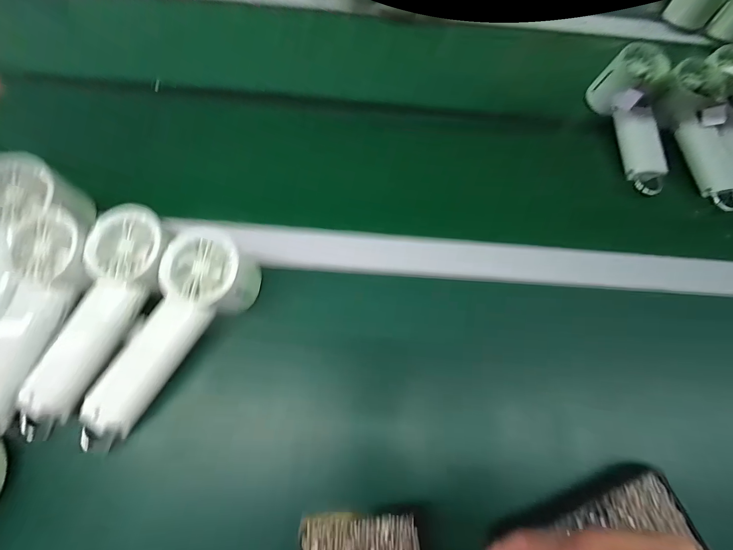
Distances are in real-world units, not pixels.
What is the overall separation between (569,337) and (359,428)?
44.8 centimetres

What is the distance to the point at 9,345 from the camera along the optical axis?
0.25 metres

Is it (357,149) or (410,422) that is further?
(410,422)

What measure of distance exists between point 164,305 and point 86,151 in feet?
1.55

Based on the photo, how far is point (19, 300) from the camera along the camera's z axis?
0.26 meters

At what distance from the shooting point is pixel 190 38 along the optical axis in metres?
0.53

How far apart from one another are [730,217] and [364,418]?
0.69 metres

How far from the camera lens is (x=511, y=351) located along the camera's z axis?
19.48 inches

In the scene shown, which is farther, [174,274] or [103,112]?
[103,112]

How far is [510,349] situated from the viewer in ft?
1.64

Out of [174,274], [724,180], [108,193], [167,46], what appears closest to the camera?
[174,274]

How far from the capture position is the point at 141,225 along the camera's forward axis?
268mm

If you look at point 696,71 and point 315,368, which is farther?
point 315,368

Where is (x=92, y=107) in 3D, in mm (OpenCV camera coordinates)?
(-446, -272, 517)

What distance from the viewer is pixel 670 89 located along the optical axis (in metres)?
0.40

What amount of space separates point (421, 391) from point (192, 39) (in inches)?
29.33

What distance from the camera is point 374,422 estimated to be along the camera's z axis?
0.65m

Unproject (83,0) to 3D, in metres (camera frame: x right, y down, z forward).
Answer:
(-0.417, -0.404, 0.469)

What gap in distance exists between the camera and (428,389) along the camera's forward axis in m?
0.62

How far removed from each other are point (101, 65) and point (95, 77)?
0.070ft

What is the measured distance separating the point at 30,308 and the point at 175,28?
49.4cm

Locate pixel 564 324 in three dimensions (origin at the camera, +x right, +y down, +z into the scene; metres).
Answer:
(0.254, 0.063, 0.408)

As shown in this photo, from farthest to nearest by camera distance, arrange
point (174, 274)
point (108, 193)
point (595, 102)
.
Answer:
1. point (108, 193)
2. point (595, 102)
3. point (174, 274)
